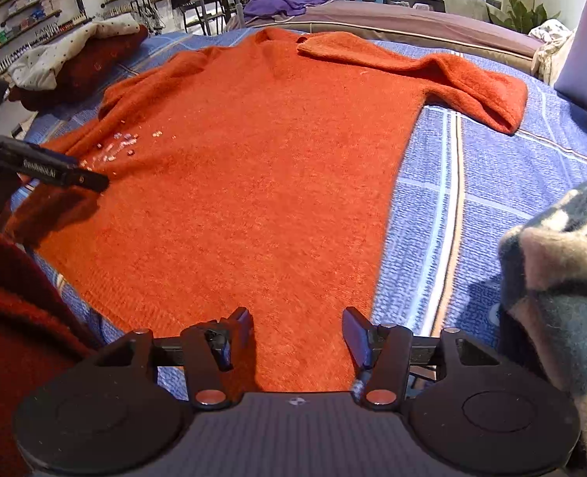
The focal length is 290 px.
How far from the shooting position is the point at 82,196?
9.07 inches

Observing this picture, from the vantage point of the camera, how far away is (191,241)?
0.597 ft

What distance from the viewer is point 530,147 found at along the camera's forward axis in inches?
8.81

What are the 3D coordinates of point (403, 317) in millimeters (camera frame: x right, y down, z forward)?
(58, 42, 143)

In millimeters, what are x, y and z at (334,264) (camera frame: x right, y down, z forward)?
(23, 15, 163)

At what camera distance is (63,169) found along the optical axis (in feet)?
0.633

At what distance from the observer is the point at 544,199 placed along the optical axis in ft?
0.590

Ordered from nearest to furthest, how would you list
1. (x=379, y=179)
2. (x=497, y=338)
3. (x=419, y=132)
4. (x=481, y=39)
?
(x=497, y=338)
(x=379, y=179)
(x=419, y=132)
(x=481, y=39)

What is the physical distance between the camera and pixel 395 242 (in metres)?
0.175

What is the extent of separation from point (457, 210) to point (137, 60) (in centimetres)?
62.4

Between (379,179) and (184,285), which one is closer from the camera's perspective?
(184,285)

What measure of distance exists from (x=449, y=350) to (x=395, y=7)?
4.247ft

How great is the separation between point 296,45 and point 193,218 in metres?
0.307

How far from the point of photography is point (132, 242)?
18.6 centimetres

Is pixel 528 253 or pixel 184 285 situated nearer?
pixel 528 253

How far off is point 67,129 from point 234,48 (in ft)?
1.072

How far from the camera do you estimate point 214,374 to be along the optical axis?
65mm
